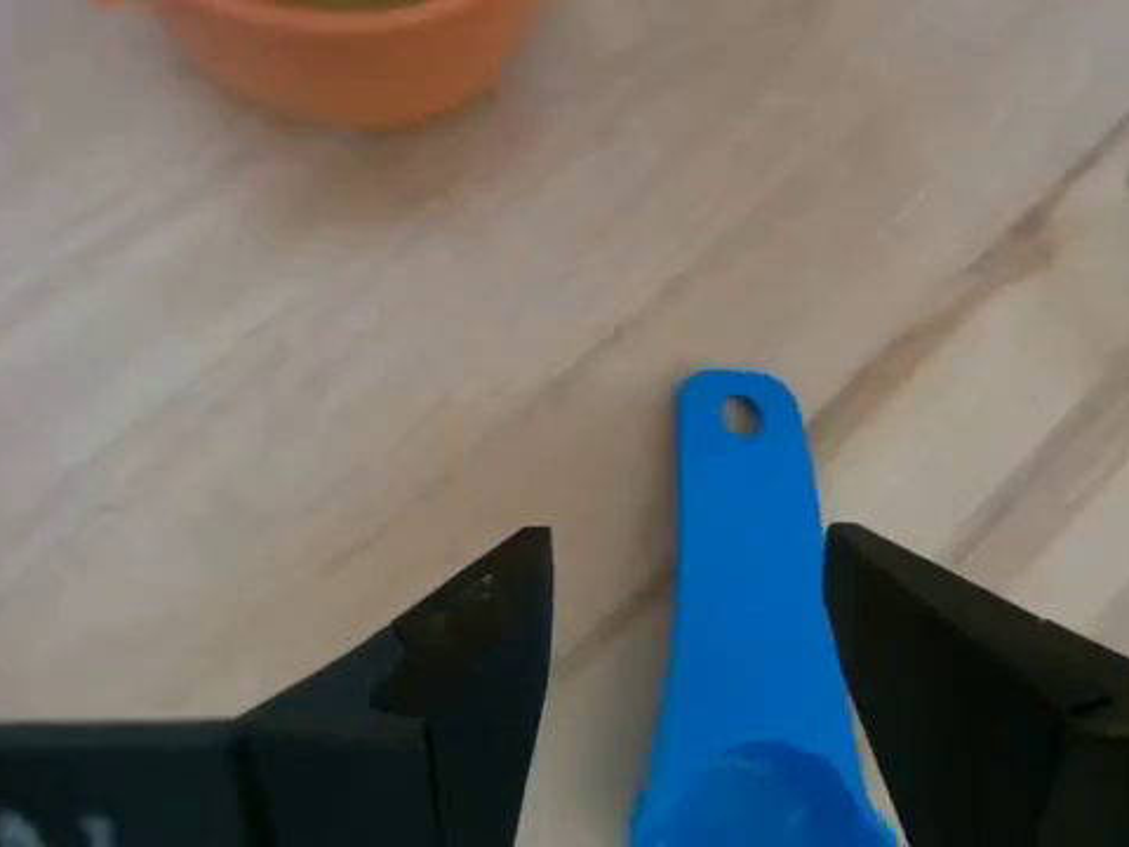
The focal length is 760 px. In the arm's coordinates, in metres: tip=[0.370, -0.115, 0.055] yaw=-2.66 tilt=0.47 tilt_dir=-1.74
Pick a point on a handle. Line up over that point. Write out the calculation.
Handle: at (749, 617)
Spot straight below the gripper: (582, 521)
Gap right in the image ≈ 0.033 m
Gap up in the image ≈ -0.019 m
Image right, in the arm's axes = (cos(yaw), sin(yaw)) = (cos(-2.66), sin(-2.66)) = (-0.886, -0.463)
Image up, in the arm's axes = (-sin(yaw), cos(yaw)) = (0.463, -0.886)
Move = gap right · image right + gap up · image up = 0.033 · (-0.886, -0.463) + (-0.019) · (0.463, -0.886) = (-0.038, 0.002) m
New position = tip + move = (0.370, -0.115) + (-0.038, 0.002) = (0.332, -0.113) m
Length of the move = √((-0.038)² + 0.002²) = 0.038 m
Lined up before moving (within 0.02 m)? 0.038 ≥ 0.02, so no
